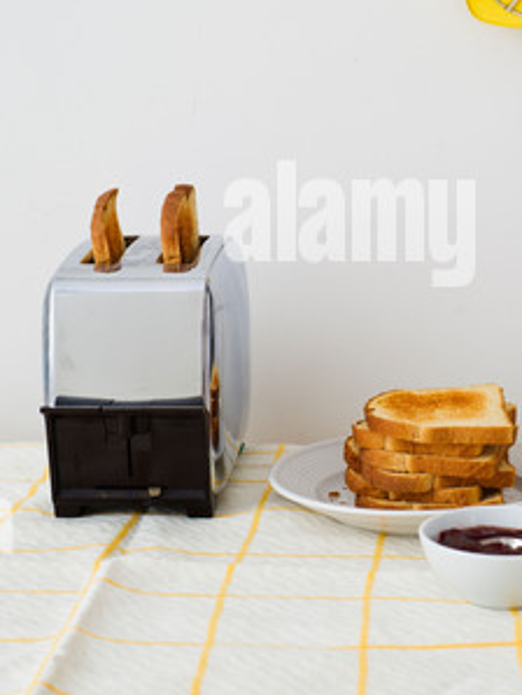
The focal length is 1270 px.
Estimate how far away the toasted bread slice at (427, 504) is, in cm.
125.2
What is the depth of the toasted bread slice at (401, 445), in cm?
126.6
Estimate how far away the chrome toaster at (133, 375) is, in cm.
125.7
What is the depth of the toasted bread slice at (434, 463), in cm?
125.1
